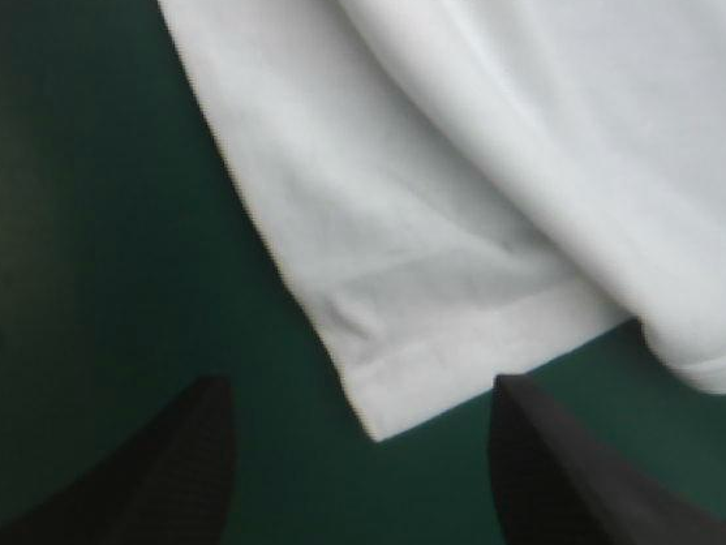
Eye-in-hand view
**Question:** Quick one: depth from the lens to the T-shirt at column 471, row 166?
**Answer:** 178mm

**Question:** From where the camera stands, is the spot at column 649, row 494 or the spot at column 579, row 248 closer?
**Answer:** The spot at column 649, row 494

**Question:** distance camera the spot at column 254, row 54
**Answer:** 154mm

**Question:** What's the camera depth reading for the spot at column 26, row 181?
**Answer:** 157mm

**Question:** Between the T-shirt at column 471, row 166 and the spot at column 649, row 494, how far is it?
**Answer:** 114mm

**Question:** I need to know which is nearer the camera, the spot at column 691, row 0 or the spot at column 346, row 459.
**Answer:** The spot at column 691, row 0

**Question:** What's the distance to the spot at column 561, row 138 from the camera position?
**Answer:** 179mm

